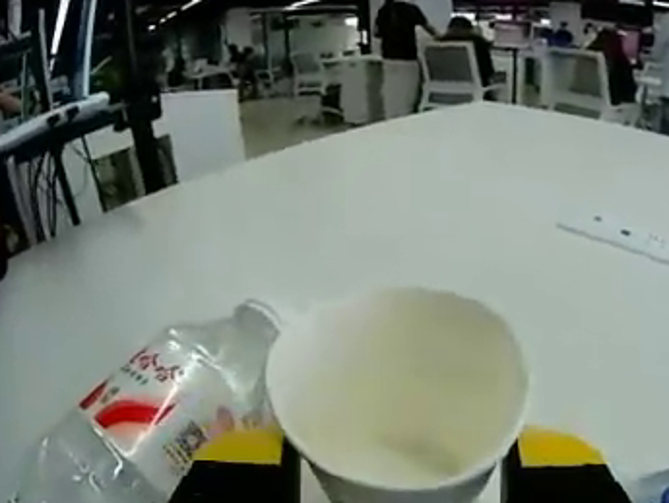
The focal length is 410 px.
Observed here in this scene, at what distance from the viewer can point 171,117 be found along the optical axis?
1749mm

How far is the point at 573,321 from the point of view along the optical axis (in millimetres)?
215

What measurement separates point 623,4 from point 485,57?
123.7 cm

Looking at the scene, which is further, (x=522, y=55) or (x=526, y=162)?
(x=522, y=55)

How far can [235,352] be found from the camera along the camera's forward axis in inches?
6.77

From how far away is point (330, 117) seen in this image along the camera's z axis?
14.755 feet

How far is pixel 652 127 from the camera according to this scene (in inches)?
78.37

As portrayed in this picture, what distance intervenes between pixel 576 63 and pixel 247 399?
8.812 feet

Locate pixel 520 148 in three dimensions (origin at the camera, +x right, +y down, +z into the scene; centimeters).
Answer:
(27.1, -15.4, 54.5)

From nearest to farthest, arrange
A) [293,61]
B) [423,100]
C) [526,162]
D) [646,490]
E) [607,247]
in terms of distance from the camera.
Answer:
[646,490]
[607,247]
[526,162]
[423,100]
[293,61]

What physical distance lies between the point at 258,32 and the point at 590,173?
19.253 ft

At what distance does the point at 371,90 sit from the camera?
153.29 inches

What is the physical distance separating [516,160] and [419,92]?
2951 mm

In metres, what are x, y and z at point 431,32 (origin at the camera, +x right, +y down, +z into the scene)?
(0.742, -1.810, 2.953)

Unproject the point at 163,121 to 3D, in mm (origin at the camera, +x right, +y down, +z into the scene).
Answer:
(-814, -595, 1734)

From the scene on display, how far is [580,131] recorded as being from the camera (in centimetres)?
63.3

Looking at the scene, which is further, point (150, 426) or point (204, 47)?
point (204, 47)

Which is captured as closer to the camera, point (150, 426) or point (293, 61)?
point (150, 426)

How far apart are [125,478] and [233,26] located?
6.173 meters

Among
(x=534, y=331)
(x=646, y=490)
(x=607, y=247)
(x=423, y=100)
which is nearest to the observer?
(x=646, y=490)

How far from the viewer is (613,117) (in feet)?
6.436

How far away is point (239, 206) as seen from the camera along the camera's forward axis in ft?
1.452

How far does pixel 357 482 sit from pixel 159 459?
8.1 centimetres
